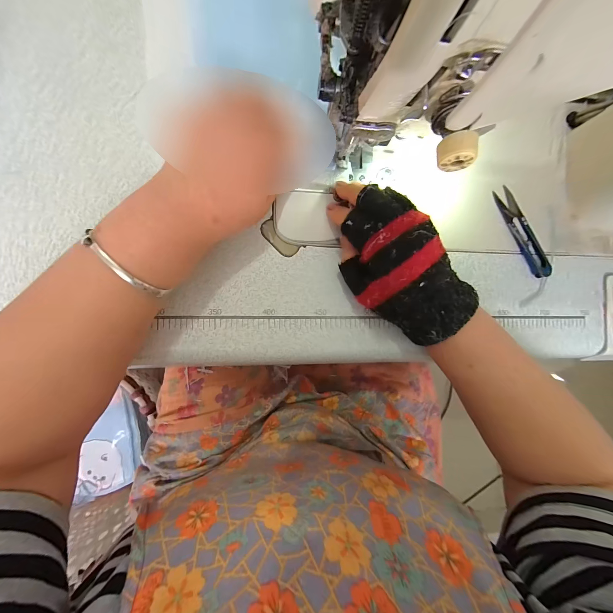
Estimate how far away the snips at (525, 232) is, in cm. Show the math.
Endpoints: (494, 191), (542, 278)
True size ≈ 10.6 cm
Size in the image = √((542 - 494)² + (278 - 191)²) = 99 px
Focal length ≈ 260 px
Distance = focal length × true size / size in the image = 260 × 10.6 / 99 = 27.8 cm
